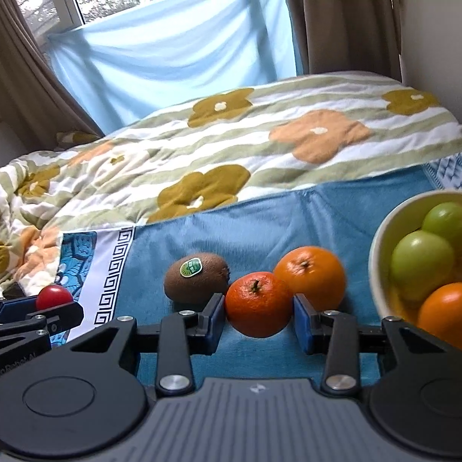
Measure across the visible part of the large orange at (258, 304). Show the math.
True size ≈ 3.2 cm
Edge pixels: (258, 272), (258, 337)
Size in the image = 337 - 272 = 65 px
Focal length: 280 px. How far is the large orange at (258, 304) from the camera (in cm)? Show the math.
Depth = focal length × true size / size in the image = 280 × 3.2 / 65 = 13.8 cm
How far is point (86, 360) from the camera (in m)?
0.058
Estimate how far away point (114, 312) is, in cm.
28.0
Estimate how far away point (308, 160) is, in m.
0.717
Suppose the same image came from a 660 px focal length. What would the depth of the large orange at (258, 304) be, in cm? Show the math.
Depth = focal length × true size / size in the image = 660 × 3.2 / 65 = 32.5 cm
